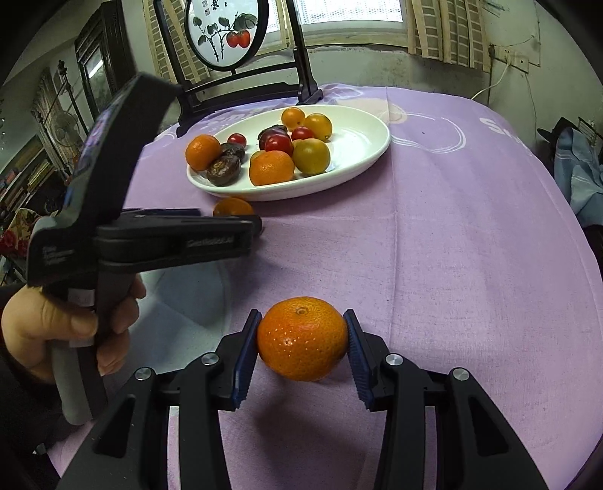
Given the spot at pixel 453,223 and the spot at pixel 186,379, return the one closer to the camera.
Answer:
The spot at pixel 186,379.
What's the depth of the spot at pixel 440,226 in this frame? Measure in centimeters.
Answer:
16.7 cm.
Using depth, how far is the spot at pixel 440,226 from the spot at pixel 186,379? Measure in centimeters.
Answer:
19.6 cm.
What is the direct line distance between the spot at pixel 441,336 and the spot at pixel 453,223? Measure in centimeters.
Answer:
10.0 cm.
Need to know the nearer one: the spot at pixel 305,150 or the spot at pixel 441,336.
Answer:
The spot at pixel 441,336.
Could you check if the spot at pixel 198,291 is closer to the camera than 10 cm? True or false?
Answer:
False.
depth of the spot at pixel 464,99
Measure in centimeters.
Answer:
35.6 cm.
